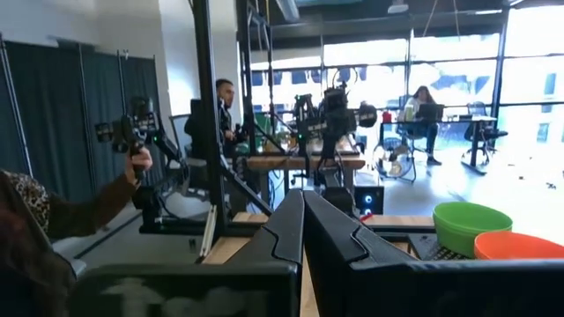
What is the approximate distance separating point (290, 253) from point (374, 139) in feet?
14.530

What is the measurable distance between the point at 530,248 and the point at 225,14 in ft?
13.507

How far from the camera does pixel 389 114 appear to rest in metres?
4.270

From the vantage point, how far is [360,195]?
100.31 inches

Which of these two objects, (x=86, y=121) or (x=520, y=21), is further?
(x=520, y=21)

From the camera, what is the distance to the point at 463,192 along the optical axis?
3.447 m

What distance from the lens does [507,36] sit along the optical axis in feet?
13.498

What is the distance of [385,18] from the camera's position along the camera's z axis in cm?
439.8

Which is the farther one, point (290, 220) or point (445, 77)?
point (445, 77)

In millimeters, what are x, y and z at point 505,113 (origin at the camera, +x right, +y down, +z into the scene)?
(3452, -693, 4334)

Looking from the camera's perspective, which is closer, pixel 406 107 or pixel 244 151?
pixel 244 151

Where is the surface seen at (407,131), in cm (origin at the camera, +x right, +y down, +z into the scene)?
(188.9, -39.6, 422.3)

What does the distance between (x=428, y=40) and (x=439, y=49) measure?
21.0 centimetres

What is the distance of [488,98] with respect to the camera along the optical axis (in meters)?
4.340

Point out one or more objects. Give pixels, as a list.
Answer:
- person [53,221]

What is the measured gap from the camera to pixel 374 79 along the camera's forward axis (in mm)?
4598

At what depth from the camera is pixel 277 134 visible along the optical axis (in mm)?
2040

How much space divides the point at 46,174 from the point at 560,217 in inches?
188.05
